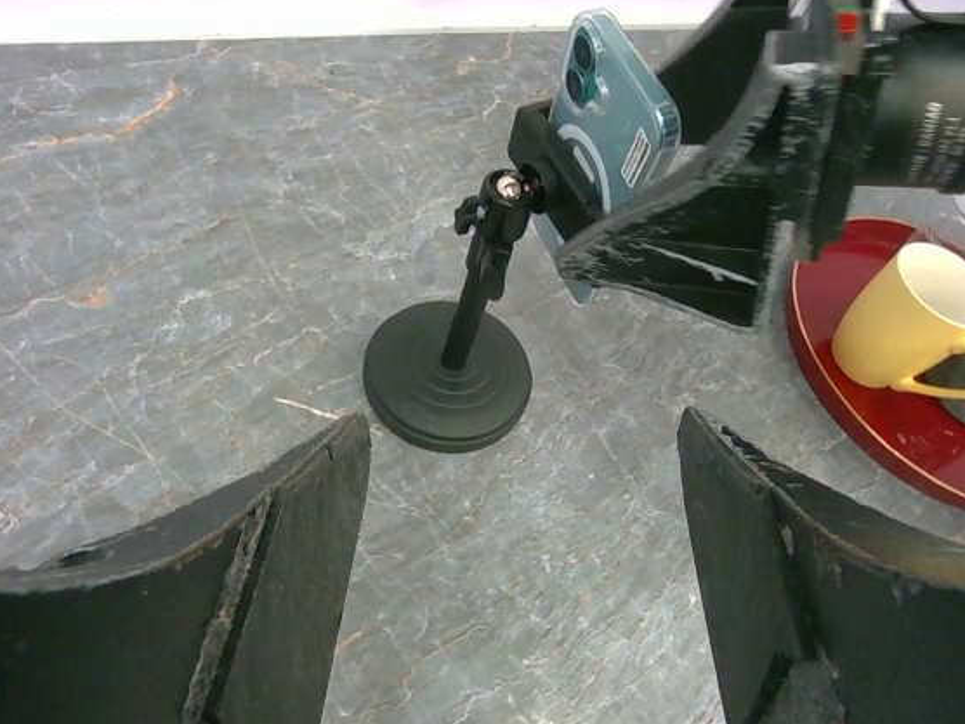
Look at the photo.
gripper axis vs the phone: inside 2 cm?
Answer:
no
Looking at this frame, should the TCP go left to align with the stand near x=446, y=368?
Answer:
yes
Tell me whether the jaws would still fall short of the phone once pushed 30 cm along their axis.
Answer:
no
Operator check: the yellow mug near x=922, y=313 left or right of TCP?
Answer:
Right, judging by the image.
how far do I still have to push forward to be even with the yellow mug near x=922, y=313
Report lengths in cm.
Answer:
The yellow mug near x=922, y=313 is 23.7 cm ahead.
